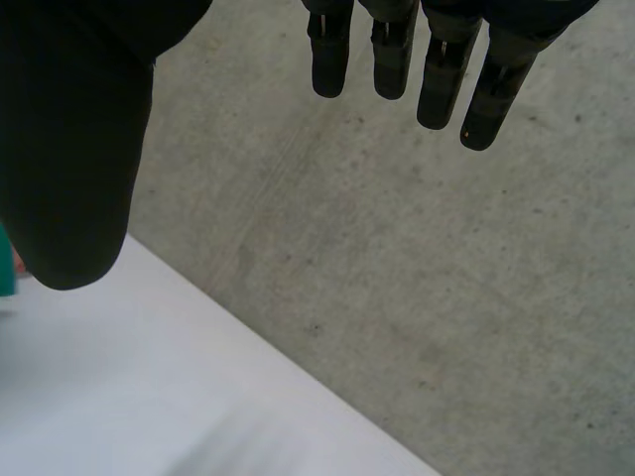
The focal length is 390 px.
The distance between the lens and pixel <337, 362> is 690 mm.
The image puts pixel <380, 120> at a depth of 673 mm.
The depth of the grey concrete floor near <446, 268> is 645 mm.
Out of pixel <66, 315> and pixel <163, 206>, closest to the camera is pixel <66, 315>.
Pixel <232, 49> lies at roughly 739 mm from the camera.
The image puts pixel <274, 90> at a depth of 719 mm.
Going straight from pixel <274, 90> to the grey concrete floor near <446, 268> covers 441 mm.
